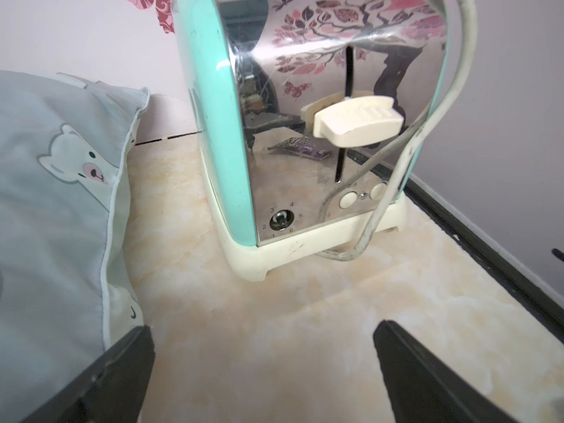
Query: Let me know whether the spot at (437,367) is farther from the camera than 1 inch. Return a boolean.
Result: True
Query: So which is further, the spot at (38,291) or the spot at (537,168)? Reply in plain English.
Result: The spot at (537,168) is farther.
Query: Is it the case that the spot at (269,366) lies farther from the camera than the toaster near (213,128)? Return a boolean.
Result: True
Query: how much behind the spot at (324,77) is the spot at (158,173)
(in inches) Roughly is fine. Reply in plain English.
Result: Close to 8 inches.
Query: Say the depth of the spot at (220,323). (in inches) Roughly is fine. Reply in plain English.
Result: Somewhere near 8 inches.
